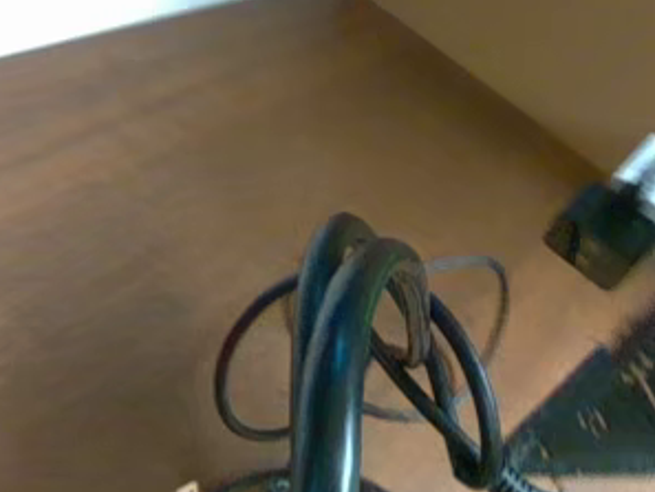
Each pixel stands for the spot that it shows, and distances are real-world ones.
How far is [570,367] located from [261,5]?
1.686 ft

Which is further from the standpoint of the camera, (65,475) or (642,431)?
(65,475)

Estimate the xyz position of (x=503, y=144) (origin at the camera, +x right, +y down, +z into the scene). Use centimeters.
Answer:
(19.8, -11.3, 80.5)

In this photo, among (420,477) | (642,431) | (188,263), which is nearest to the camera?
(642,431)

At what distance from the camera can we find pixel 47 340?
0.43 metres

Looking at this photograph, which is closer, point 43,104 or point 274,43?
point 43,104

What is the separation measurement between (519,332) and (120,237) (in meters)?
0.33

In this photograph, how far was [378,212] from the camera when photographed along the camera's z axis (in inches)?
24.90

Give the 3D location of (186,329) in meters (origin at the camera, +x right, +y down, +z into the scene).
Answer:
(-0.093, 0.055, 0.471)

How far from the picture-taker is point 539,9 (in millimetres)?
840

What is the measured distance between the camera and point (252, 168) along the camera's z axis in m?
0.61

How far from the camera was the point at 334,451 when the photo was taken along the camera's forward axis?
7.0 cm

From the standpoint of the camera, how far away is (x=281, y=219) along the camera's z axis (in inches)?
22.82

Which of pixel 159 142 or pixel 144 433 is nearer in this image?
pixel 144 433

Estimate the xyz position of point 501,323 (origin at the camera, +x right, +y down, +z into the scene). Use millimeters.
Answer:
(145, 64, 593)

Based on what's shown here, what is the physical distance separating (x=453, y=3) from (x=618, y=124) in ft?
0.82

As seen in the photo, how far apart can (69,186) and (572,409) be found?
15.50 inches

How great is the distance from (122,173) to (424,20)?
52.8 cm

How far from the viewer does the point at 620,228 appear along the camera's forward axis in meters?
0.31

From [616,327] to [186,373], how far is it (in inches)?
15.59

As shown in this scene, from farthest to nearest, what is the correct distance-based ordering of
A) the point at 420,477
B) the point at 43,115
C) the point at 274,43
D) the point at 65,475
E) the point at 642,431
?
the point at 274,43
the point at 43,115
the point at 420,477
the point at 65,475
the point at 642,431

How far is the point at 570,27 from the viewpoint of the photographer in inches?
32.60

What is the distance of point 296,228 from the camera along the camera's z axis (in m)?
0.58
